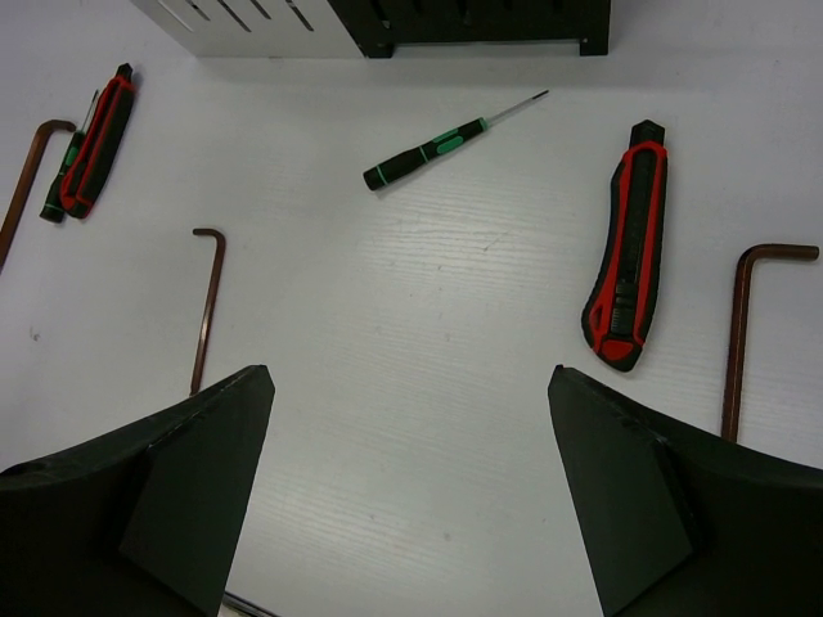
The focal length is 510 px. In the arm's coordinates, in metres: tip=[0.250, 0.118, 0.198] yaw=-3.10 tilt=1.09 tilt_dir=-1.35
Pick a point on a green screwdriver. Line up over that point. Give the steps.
Green screwdriver: pixel (413, 160)
Where the gripper would land: (508, 395)
Offset right in the image ≈ -0.061 m
Offset up in the image ≈ 0.172 m
Image right, in the arm's axes = (cos(yaw), sin(yaw)) = (cos(-3.10), sin(-3.10)) = (-0.999, -0.042)
Image up, in the arm's axes = (-sin(yaw), cos(yaw)) = (0.042, -0.999)
Move = offset right × image right + offset up × image up = -0.061 × (-0.999, -0.042) + 0.172 × (0.042, -0.999) = (0.068, -0.169) m
New position = tip + move = (0.250, 0.118) + (0.068, -0.169) = (0.318, -0.051) m
Length of the move = √(0.068² + (-0.169)²) = 0.182 m
Lined up before the move (within 0.02 m)? 0.182 ≥ 0.02, so no
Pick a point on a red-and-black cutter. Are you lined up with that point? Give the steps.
Red-and-black cutter: pixel (619, 311)
Where the gripper would land: (508, 395)
Offset right in the image ≈ 0.070 m
Offset up in the image ≈ 0.048 m
Image right, in the arm's axes = (cos(yaw), sin(yaw)) = (cos(-3.10), sin(-3.10)) = (-0.999, -0.042)
Image up, in the arm's axes = (-sin(yaw), cos(yaw)) = (0.042, -0.999)
Move = offset right × image right + offset up × image up = 0.070 × (-0.999, -0.042) + 0.048 × (0.042, -0.999) = (-0.068, -0.051) m
New position = tip + move = (0.250, 0.118) + (-0.068, -0.051) = (0.182, 0.067) m
Length of the move = √((-0.068)² + (-0.051)²) = 0.085 m
Lined up (within 0.02 m)? 0.085 ≥ 0.02, so no
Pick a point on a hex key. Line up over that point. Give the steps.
Hex key: pixel (764, 251)
Where the gripper would land: (508, 395)
Offset right in the image ≈ 0.152 m
Offset up in the image ≈ 0.081 m
Image right, in the arm's axes = (cos(yaw), sin(yaw)) = (cos(-3.10), sin(-3.10)) = (-0.999, -0.042)
Image up, in the arm's axes = (-sin(yaw), cos(yaw)) = (0.042, -0.999)
Move = offset right × image right + offset up × image up = 0.152 × (-0.999, -0.042) + 0.081 × (0.042, -0.999) = (-0.148, -0.087) m
New position = tip + move = (0.250, 0.118) + (-0.148, -0.087) = (0.102, 0.031) m
Length of the move = √((-0.148)² + (-0.087)²) = 0.172 m
Lined up before the move (within 0.02 m)? 0.172 ≥ 0.02, so no
